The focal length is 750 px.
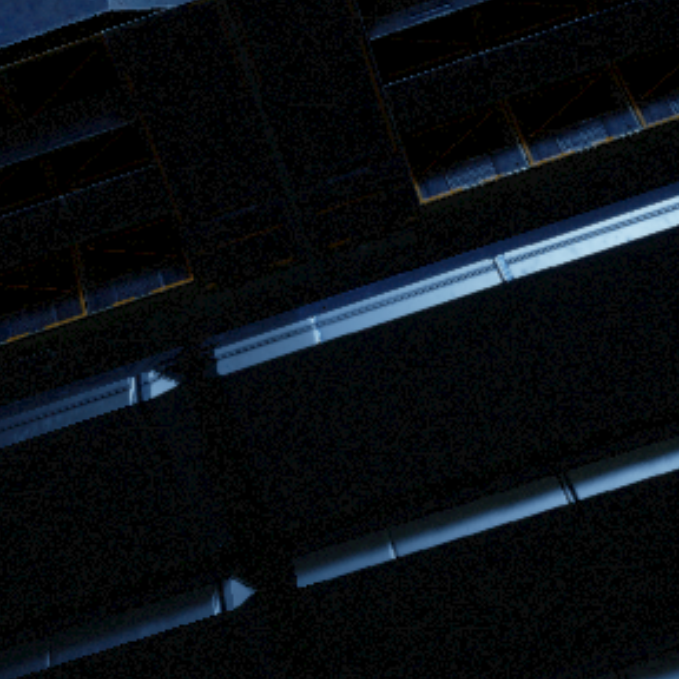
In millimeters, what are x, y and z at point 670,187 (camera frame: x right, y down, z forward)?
(1387, -645, 3117)

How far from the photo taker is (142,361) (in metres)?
3.27

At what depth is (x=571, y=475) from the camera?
311cm

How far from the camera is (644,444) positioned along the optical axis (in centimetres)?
312

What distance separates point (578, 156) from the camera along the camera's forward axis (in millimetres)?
3880

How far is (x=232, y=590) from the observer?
3189 mm

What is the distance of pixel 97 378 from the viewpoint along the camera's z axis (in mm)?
3246

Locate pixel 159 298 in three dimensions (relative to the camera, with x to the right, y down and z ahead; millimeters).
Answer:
(-947, -230, 3967)

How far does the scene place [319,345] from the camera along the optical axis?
290cm

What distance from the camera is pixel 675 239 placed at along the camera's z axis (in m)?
2.83

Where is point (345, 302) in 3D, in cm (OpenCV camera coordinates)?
(3, -16, 303)

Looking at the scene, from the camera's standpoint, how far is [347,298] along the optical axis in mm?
3116
